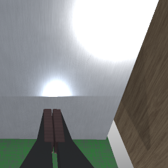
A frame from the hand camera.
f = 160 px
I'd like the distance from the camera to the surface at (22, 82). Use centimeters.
48.9 cm
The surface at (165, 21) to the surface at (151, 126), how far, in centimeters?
31.6 cm
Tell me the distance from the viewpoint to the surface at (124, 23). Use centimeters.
44.4 cm
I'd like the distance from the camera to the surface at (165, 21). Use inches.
21.1 in
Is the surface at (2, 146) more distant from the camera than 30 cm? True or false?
True
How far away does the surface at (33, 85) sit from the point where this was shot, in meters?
0.503 m
